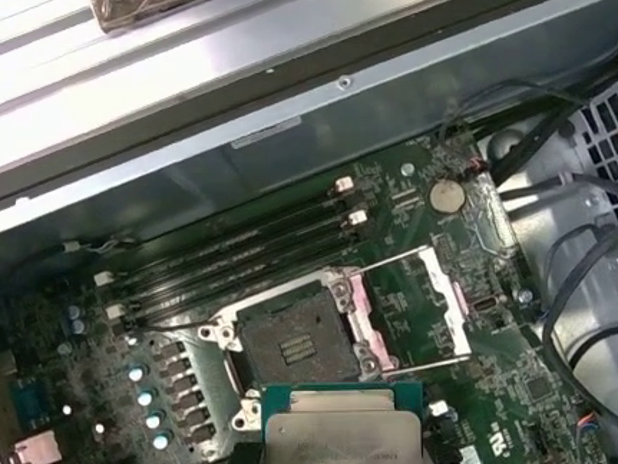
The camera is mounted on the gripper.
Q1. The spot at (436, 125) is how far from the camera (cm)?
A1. 33.4

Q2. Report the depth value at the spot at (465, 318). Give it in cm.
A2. 32.8

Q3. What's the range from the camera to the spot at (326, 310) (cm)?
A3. 32.7

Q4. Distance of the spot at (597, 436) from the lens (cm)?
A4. 32.5

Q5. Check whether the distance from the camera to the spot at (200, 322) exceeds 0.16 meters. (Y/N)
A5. Y.

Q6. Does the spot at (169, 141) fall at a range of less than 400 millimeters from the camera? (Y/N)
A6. Y.

